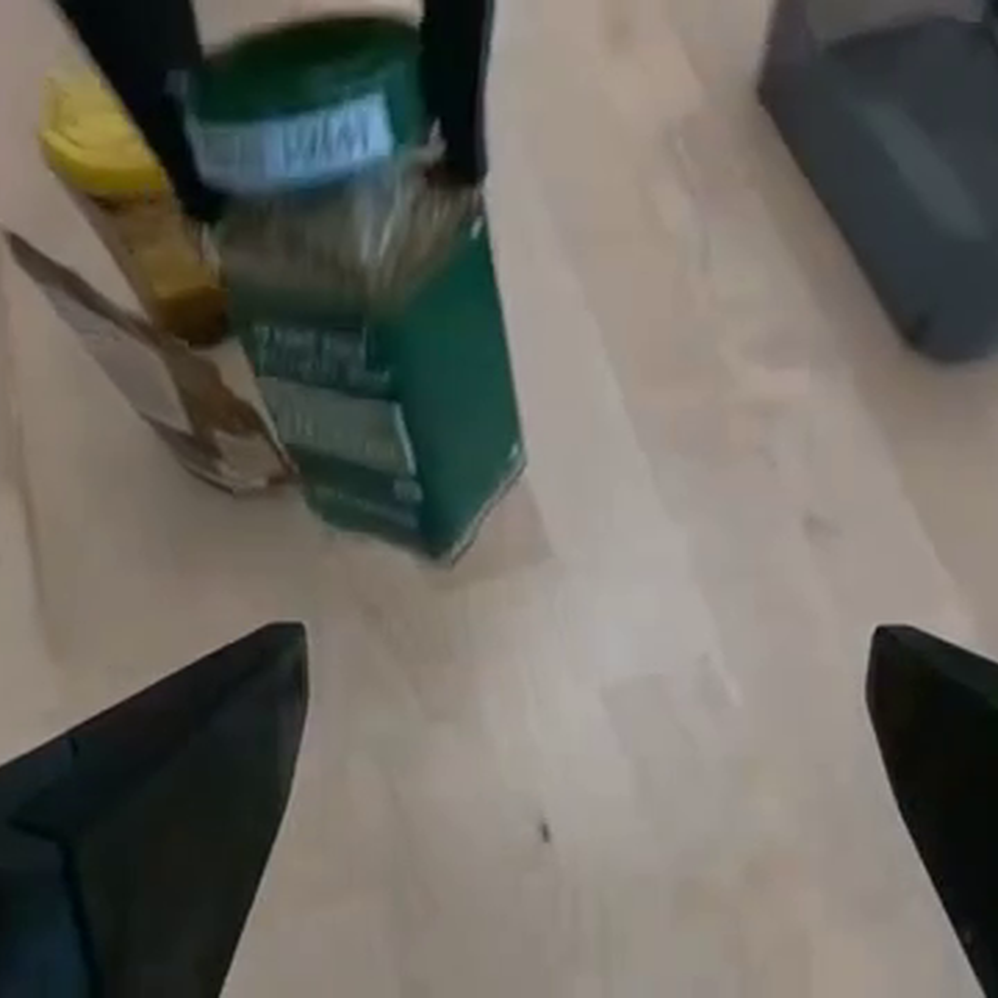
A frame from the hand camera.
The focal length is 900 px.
### Which way would a fan aimed from the green-lidded jar near column 367, row 317 at the yellow-lidded jar near column 95, row 151 push the air, left or right as seen by the camera?
left

### If I want to set a napkin beside the yellow-lidded jar near column 95, row 151 on the side away from the green-lidded jar near column 367, row 317, which side of the yellow-lidded jar near column 95, row 151 is that in the image, left or right?
left

